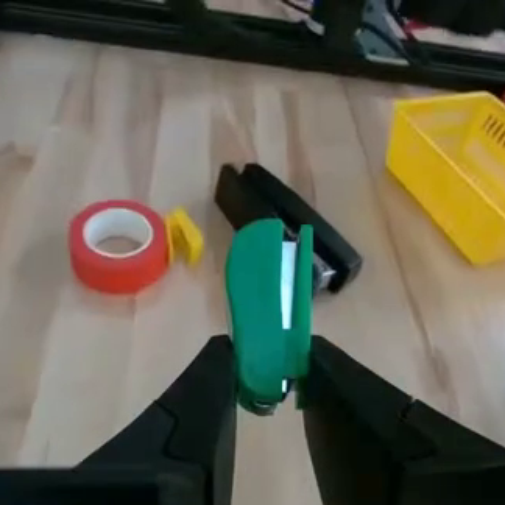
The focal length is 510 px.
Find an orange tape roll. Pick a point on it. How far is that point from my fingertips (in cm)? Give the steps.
Where the fingertips would meet: pixel (277, 367), depth ~ 10.9 cm
Orange tape roll: pixel (116, 273), depth ~ 30.6 cm
Forward = object depth - fingertip depth = 30.6 - 10.9 = 19.7 cm
Right of the fingertips ~ -7.8 cm
Down from the fingertips ~ -2.3 cm
Straight-line distance = sqrt(forward**2 + right**2 + down**2) = sqrt(19.7**2 + (-7.8)**2 + (-2.3)**2) = 21.3 cm
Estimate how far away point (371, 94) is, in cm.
53.0
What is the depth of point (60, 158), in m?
0.392
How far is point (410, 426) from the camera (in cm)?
6.7
